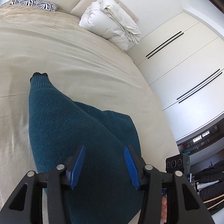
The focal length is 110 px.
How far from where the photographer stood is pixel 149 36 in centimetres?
168.2

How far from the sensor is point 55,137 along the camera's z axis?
0.111 meters

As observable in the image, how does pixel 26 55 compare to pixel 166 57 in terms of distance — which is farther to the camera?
pixel 166 57

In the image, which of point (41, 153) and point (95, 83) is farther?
point (95, 83)

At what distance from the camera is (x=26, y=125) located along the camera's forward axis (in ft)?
0.416

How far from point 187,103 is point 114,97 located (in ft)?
4.862

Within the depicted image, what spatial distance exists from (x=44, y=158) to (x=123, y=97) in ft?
1.270

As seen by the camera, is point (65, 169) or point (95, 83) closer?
point (65, 169)

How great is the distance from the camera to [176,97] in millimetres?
1427

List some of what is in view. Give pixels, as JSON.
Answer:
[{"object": "dark teal knitted garment", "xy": [73, 130]}, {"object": "zebra-print pillow", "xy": [35, 3]}, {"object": "beige bed", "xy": [1, 68]}, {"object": "white rolled duvet", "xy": [112, 25]}]

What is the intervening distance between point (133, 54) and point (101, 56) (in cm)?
177.3

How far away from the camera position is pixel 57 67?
0.243 meters

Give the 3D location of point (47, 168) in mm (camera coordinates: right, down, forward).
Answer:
(-71, 63, 88)

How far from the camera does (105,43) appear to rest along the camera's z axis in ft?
2.646

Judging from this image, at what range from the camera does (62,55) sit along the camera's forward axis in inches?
11.35

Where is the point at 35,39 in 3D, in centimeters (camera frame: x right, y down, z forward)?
(-25.6, -26.0, 22.8)

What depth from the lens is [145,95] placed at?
72.1 centimetres

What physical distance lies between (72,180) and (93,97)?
25.2cm
